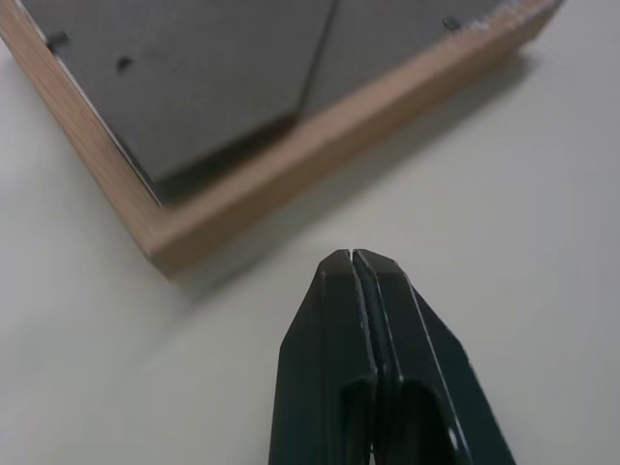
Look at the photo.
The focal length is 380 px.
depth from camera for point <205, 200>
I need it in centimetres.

10.4

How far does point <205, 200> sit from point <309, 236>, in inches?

1.4

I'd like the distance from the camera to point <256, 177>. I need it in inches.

4.2

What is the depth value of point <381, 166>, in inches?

5.3

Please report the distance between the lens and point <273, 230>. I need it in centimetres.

12.3

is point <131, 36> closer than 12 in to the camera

yep

